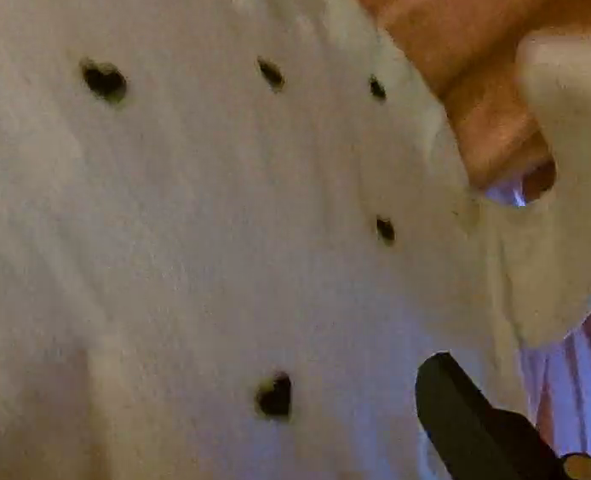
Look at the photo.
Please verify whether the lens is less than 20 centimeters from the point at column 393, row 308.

no

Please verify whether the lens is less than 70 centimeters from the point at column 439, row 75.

yes

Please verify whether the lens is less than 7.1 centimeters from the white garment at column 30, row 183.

no

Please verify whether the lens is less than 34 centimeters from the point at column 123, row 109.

yes

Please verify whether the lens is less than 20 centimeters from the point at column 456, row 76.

no

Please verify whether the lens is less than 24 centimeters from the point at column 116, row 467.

yes

